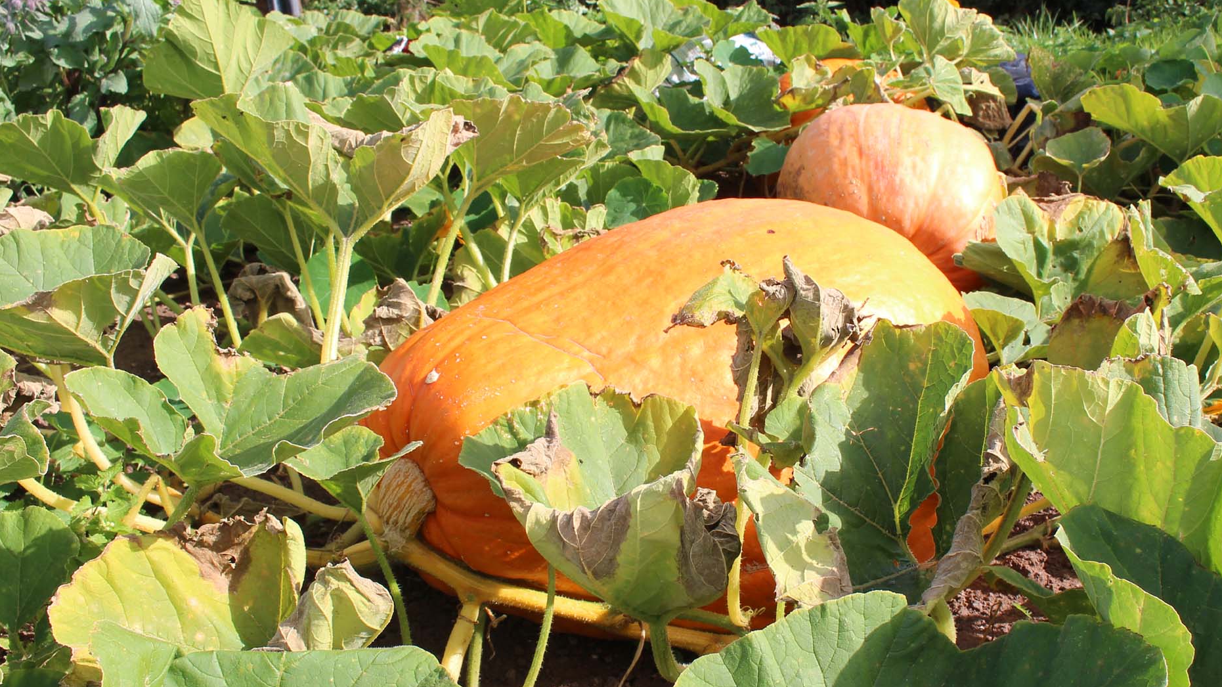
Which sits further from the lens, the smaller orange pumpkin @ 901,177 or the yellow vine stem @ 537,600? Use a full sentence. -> Of the yellow vine stem @ 537,600 and the smaller orange pumpkin @ 901,177, the one sitting further away is the smaller orange pumpkin.
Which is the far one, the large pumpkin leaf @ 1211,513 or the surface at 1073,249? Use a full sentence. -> Checking the large pumpkin leaf @ 1211,513 against the surface at 1073,249, the farther from the camera turns out to be the surface at 1073,249.
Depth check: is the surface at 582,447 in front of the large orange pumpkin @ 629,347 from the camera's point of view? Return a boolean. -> True
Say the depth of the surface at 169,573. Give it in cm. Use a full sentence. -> The distance between the lens and the surface at 169,573 is 156 centimeters.
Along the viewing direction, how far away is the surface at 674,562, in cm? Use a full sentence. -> The estimated depth of the surface at 674,562 from the camera is 148 centimeters.
